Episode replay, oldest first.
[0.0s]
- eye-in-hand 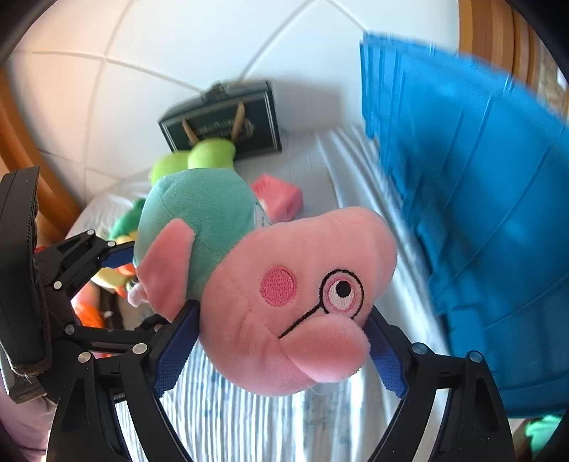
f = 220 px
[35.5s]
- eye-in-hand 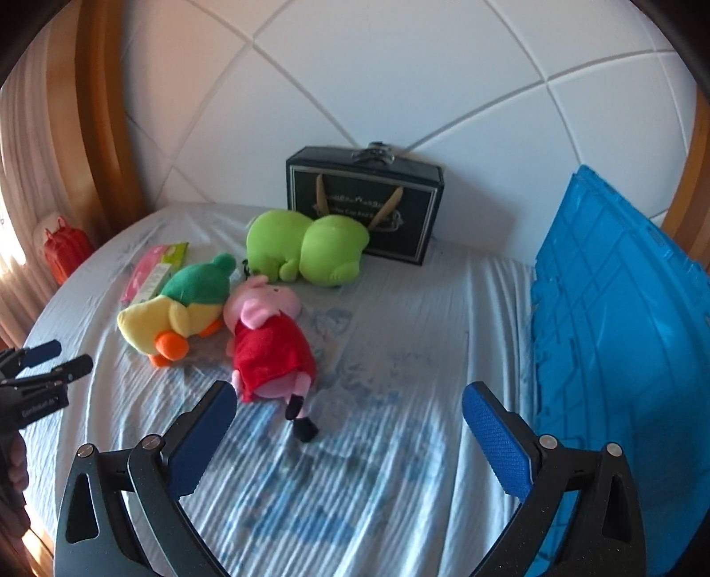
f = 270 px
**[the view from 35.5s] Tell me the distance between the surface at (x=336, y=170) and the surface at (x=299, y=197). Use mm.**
About 80 mm.

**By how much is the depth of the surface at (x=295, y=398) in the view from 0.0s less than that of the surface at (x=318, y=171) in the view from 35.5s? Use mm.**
163 mm.

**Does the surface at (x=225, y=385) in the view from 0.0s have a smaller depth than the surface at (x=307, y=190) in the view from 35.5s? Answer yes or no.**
Yes.

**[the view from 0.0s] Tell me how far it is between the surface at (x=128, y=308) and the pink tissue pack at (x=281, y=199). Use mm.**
About 329 mm.

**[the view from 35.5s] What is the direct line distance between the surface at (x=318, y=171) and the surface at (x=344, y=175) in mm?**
About 41 mm.

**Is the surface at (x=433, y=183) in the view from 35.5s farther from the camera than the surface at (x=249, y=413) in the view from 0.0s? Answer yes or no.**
Yes.

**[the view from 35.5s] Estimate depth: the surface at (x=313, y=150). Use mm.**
About 431 mm.

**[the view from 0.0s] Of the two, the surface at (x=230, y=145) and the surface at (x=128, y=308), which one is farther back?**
The surface at (x=230, y=145).

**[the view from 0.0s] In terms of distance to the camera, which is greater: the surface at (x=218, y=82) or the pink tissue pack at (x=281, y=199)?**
The surface at (x=218, y=82).

